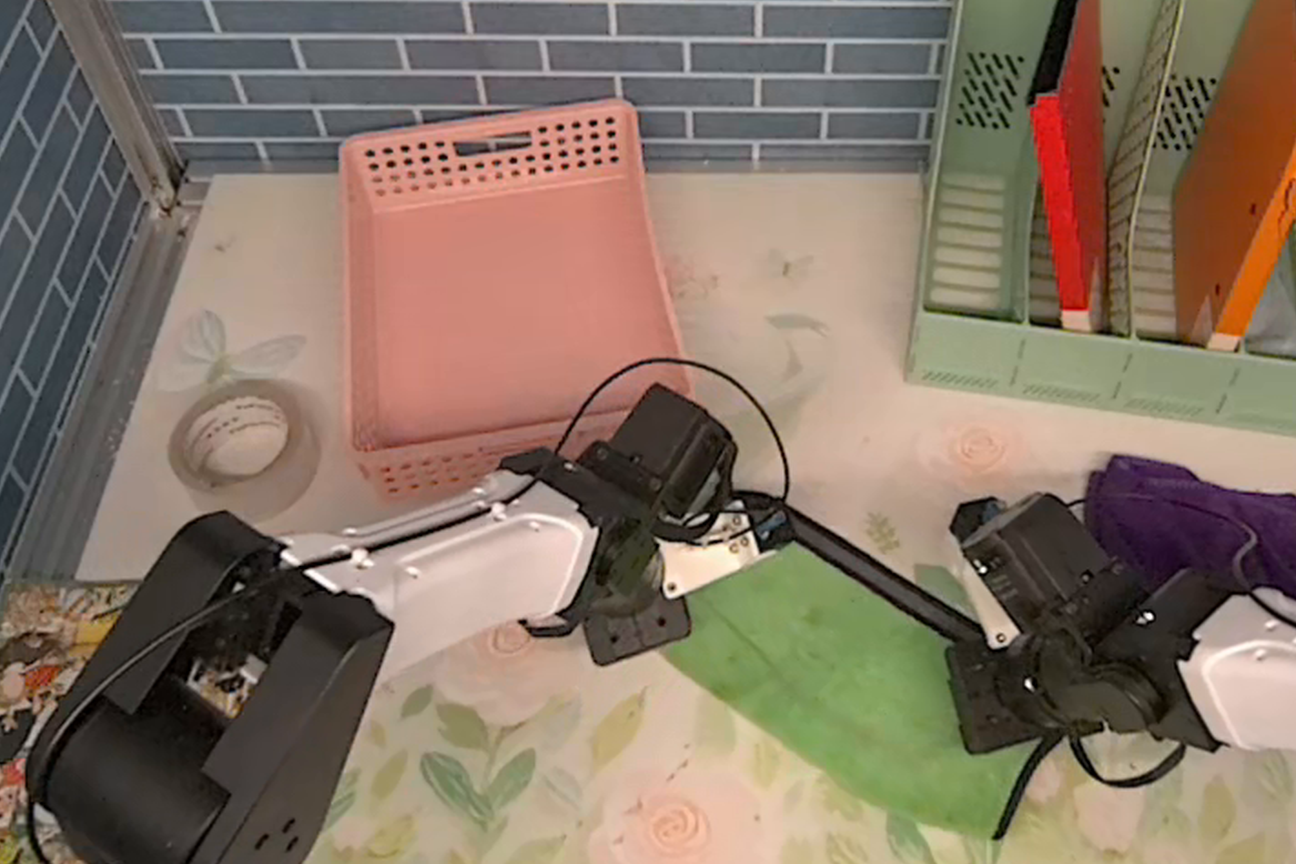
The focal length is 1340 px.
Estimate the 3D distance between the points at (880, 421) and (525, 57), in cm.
44.7
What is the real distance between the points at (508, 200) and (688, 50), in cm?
21.0
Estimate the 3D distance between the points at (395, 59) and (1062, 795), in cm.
80.0
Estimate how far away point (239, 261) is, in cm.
116.9
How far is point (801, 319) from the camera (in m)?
1.124
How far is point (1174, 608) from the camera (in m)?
0.672
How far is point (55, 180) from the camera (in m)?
1.108
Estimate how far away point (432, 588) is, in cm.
55.3
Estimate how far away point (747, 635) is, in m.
0.928
